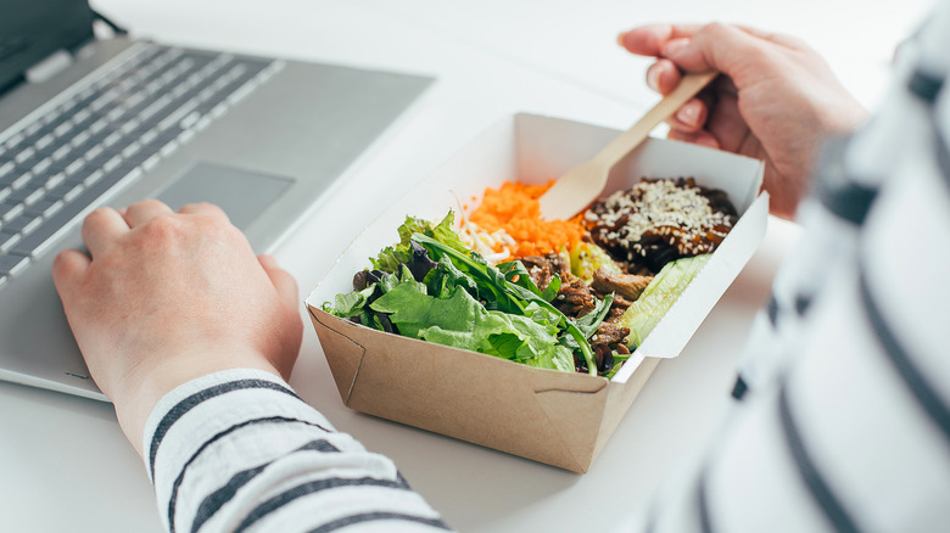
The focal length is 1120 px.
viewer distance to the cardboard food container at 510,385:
41 centimetres
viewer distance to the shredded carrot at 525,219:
55 centimetres
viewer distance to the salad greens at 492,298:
46 centimetres
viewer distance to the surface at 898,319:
26 centimetres
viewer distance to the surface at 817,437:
27 centimetres
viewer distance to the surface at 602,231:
54 centimetres
